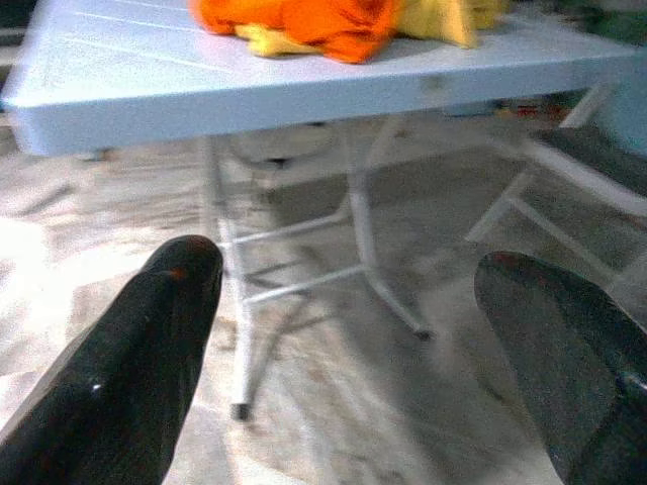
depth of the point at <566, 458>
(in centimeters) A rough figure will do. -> 7
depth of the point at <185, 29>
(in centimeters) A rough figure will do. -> 51
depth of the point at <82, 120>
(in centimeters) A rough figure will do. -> 32
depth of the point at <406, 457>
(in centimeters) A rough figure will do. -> 82
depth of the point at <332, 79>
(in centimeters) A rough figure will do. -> 38
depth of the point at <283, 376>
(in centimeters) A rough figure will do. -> 93
